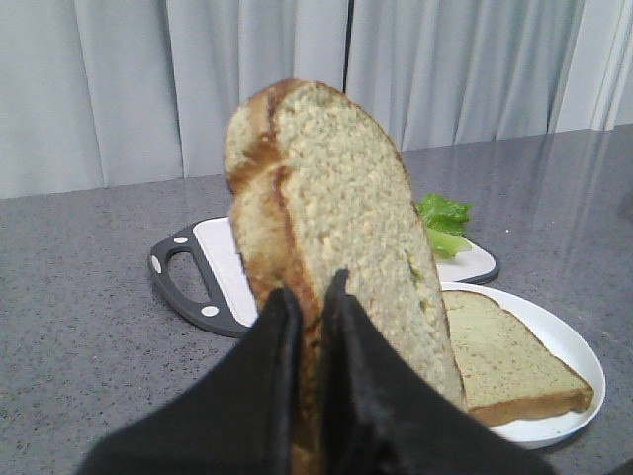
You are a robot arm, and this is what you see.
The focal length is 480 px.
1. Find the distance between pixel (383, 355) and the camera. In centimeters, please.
8.8
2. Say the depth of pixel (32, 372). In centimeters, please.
37.9
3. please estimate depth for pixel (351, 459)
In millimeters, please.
73
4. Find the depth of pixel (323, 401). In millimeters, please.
102
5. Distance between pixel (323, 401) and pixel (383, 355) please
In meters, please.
0.022
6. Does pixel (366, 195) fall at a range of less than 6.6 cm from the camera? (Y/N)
N
